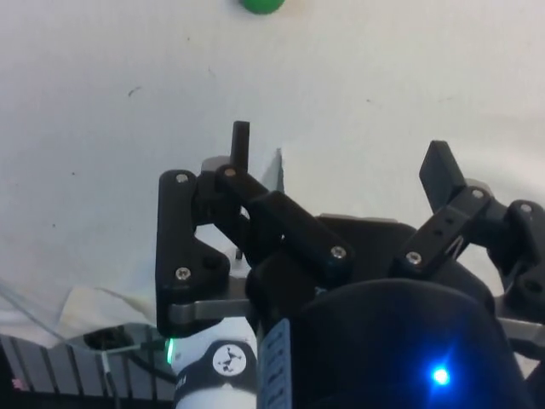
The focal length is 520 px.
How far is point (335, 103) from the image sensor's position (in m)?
0.504

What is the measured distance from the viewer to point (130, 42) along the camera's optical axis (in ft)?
1.540

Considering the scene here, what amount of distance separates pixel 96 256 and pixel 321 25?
0.393m

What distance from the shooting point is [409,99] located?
0.500 m

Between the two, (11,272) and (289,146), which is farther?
(11,272)

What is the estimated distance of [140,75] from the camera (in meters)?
0.490

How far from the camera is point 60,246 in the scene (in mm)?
638

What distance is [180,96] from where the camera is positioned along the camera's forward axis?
0.503 meters

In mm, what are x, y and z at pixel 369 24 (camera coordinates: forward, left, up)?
(454, -83, 165)

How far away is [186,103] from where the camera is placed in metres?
0.508

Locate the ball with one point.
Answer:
(262, 4)

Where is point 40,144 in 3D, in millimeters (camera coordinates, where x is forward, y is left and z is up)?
(543, 243, 72)

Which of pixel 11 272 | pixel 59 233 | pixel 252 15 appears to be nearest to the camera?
pixel 252 15

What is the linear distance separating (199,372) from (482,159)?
15.04 inches

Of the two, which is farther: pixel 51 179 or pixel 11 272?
pixel 11 272

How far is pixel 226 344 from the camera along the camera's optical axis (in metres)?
0.600

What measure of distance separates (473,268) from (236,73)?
0.385m

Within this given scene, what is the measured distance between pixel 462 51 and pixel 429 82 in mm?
38
